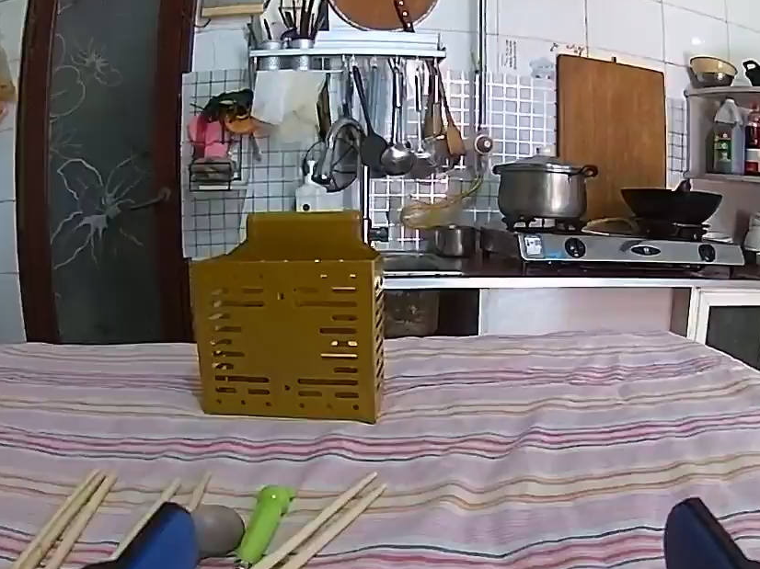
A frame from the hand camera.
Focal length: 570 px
Prompt: Does the pot at (540, 187) surpass 40 centimetres in width?
1. Yes 2. No
Response: 2

Prompt: The pot at (540, 187) to the paler chopstick at (305, 544), how far?
1. 30.7 centimetres 2. 128.6 centimetres 3. 49.5 centimetres 4. 79.8 centimetres
Response: 2

Prompt: From the camera's point of view, which is nearer: the paler chopstick at (305, 544) or the pot at (540, 187)?
1. the pot 2. the paler chopstick
Response: 2

